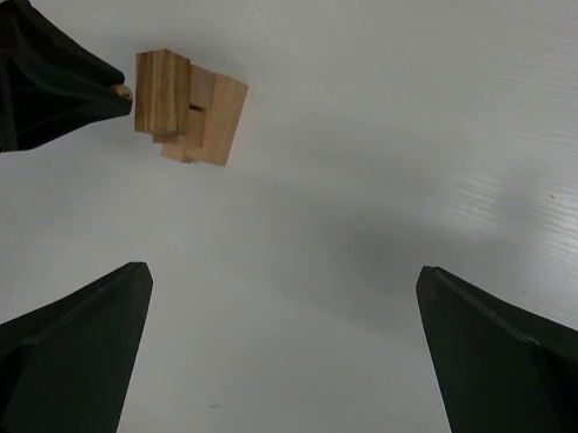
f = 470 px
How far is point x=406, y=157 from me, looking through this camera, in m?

0.347 meters, roughly.

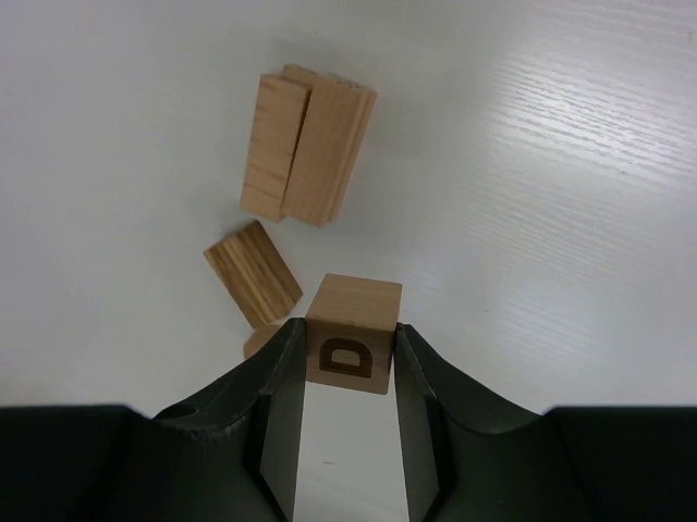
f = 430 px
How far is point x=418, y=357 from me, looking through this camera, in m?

0.103 meters, roughly.

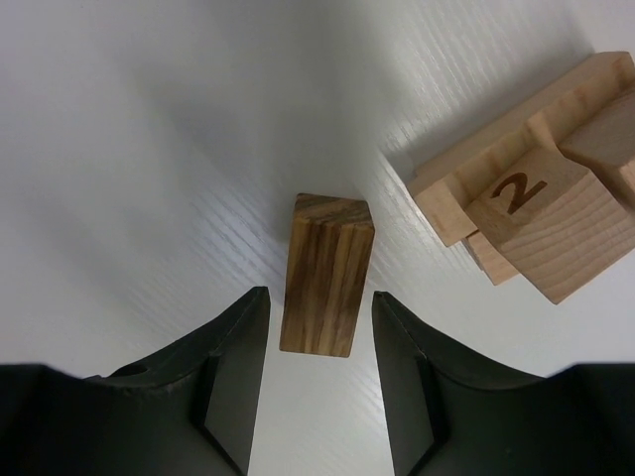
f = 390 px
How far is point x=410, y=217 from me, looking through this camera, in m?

0.164 meters, roughly.

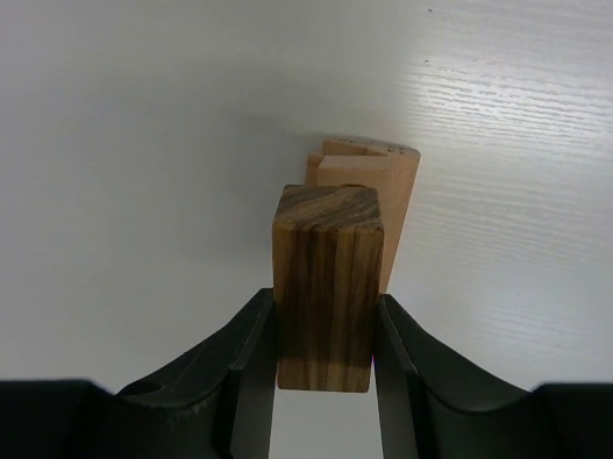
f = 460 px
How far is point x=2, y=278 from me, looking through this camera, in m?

0.300 meters, roughly.

